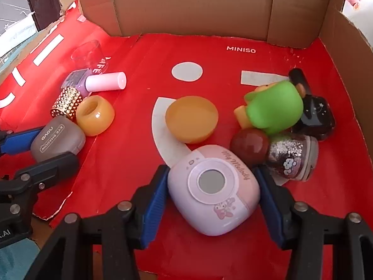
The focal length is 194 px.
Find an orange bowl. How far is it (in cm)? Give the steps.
Position in the image: (192, 119)
Edges: (164, 120), (218, 120)
Apparent span = 218 - 164 = 54 px
Physical span ≈ 3.8 cm
Distance from the camera = focal length · physical span / apparent span = 194 · 3.8 / 54 = 13.7 cm
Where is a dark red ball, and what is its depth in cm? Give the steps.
Position in the image: (250, 146)
Edges: (237, 132), (266, 159)
Apparent span = √((266 - 237)² + (159 - 132)²) = 40 px
Physical span ≈ 2.5 cm
Distance from the camera = focal length · physical span / apparent span = 194 · 2.5 / 40 = 12.1 cm
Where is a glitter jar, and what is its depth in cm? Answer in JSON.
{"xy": [292, 159], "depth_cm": 10.7}
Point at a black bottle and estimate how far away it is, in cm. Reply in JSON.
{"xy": [314, 110], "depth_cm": 13.7}
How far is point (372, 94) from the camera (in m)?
0.10
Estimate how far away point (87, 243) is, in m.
0.06
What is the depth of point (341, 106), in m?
0.14
